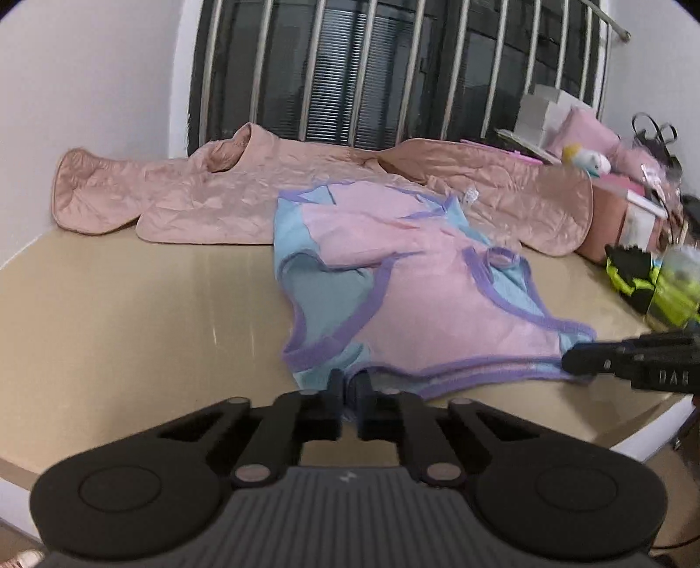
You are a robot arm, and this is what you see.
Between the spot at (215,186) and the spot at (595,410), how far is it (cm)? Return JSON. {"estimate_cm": 56.6}
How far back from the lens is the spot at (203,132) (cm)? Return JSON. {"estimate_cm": 72.0}
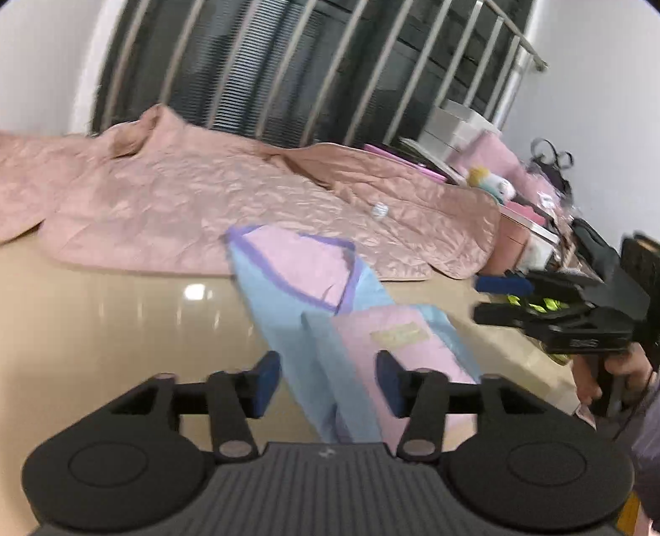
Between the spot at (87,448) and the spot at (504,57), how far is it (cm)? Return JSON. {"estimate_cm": 146.2}
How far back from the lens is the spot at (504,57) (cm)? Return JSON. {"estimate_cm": 91.2}
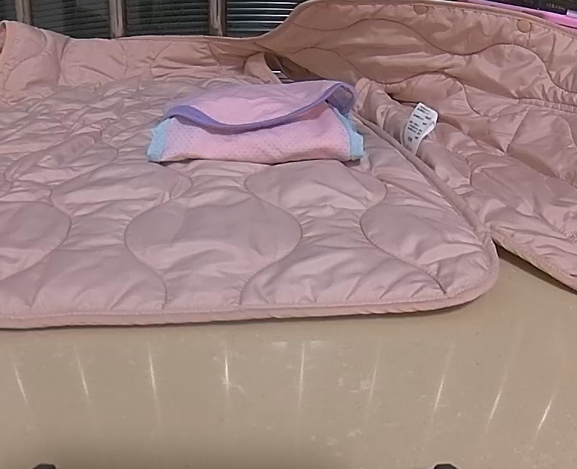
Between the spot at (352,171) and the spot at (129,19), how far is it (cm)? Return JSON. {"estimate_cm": 49.5}
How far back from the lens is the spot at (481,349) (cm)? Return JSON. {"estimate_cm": 21.5}
